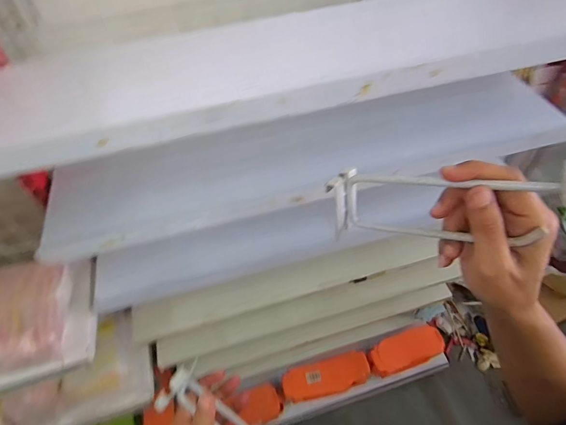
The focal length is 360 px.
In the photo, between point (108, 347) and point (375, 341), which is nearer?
point (108, 347)

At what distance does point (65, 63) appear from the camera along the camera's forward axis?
0.528 meters

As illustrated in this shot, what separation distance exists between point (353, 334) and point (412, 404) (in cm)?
36.3

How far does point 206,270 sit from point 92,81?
1.189ft

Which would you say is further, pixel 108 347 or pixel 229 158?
pixel 108 347

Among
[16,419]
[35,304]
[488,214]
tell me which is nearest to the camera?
[488,214]

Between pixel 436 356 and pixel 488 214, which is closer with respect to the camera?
pixel 488 214

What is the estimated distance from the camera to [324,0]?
0.587m

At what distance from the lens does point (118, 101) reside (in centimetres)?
57.4

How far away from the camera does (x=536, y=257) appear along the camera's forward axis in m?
0.245

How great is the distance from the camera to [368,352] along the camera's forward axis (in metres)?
1.307

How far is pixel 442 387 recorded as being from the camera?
142.6 cm

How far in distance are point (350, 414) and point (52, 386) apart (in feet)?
3.412

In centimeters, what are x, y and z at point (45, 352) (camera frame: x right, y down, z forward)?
(-38.2, 22.5, 57.6)

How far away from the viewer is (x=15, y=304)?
58.5 cm

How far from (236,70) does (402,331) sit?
110.1 cm

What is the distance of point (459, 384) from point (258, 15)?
1.502 metres

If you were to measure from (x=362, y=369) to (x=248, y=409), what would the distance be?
0.433m

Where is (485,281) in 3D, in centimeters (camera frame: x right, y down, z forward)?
(14.1, 4.8, 24.9)

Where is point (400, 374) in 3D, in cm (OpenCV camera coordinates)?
(42.7, 58.9, 130.6)

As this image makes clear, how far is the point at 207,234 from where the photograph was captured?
65.5 cm

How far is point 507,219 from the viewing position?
0.247 metres

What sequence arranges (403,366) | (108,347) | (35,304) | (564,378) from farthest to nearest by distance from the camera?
(403,366) > (108,347) > (35,304) > (564,378)
